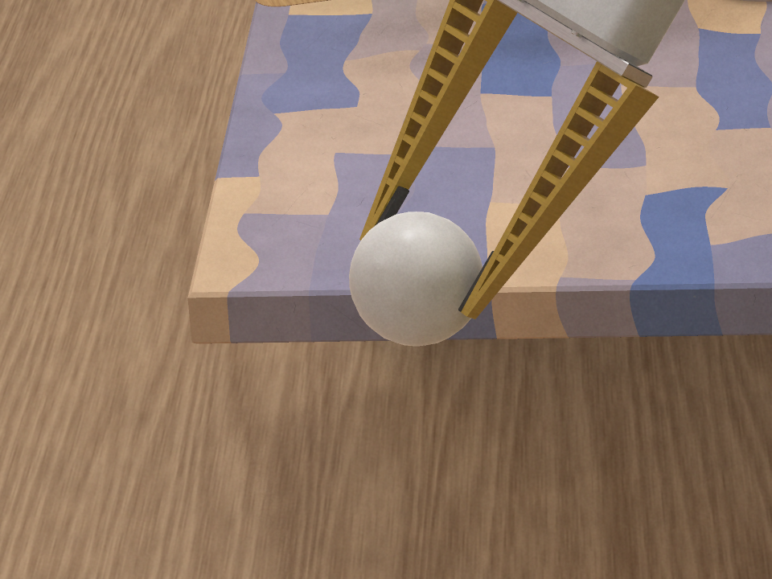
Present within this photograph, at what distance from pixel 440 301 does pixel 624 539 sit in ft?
4.083

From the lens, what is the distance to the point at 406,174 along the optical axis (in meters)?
1.140

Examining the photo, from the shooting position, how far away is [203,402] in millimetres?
2552

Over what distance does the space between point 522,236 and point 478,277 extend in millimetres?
27

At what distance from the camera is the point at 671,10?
3.577 feet

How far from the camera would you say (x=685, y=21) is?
160.9 cm

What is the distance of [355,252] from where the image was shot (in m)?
1.124

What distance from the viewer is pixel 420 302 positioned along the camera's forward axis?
1.103 m

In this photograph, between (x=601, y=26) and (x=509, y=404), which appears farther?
(x=509, y=404)

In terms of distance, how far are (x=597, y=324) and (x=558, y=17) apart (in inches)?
10.69

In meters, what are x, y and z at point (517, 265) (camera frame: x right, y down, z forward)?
(0.054, -0.010, 1.106)

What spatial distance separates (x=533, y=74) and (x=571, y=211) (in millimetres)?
176

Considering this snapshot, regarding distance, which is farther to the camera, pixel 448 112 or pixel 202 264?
pixel 202 264

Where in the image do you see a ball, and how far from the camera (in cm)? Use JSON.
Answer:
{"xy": [413, 277], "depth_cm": 110.1}

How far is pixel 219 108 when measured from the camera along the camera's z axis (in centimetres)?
314.3

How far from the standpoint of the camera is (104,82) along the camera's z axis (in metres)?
3.224

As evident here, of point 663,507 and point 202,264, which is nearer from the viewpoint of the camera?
point 202,264

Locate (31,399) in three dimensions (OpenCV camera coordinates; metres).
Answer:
(-0.340, 0.105, 2.572)
